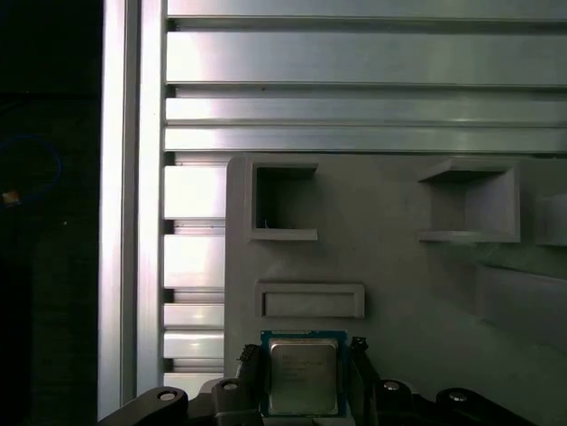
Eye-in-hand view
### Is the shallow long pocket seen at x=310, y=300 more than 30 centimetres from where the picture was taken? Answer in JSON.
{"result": false}

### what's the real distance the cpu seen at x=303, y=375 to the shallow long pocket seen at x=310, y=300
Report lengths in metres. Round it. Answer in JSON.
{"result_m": 0.05}

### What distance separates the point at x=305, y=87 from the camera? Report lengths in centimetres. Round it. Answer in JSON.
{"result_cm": 21}

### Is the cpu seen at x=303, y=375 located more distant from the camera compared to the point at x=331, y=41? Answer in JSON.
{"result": false}

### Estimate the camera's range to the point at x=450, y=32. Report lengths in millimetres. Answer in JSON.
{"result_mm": 216}

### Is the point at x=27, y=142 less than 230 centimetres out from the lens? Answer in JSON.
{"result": true}

